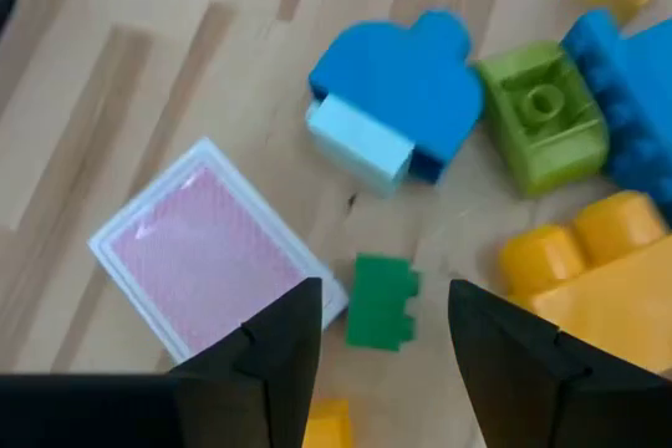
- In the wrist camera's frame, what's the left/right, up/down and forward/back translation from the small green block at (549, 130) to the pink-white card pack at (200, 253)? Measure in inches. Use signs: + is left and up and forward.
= [5.4, -1.9, -0.1]
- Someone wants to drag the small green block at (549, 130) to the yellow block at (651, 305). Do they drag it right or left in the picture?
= right
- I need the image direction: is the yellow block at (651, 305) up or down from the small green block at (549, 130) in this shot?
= down
